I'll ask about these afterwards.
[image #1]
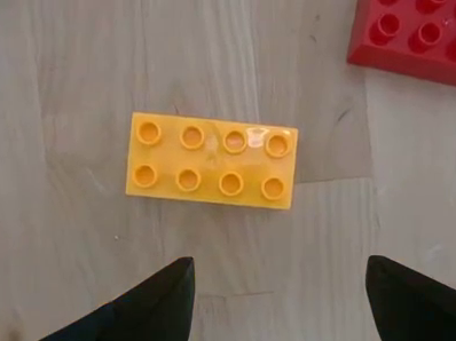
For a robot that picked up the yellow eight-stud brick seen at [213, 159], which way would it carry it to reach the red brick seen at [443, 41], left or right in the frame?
right
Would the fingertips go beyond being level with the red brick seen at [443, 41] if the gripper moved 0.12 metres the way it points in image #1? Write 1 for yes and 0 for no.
1
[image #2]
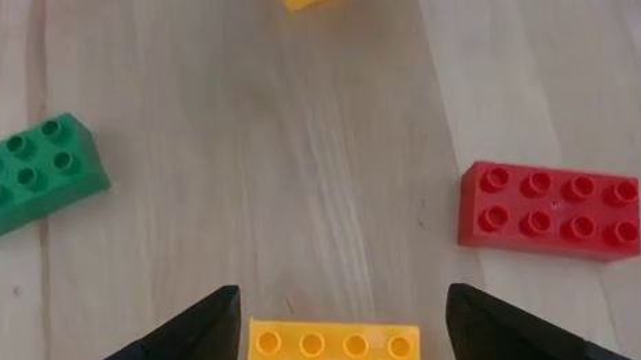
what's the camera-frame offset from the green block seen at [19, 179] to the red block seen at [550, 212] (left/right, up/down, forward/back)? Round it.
right 0.21 metres, down 0.01 metres, back 0.01 metres
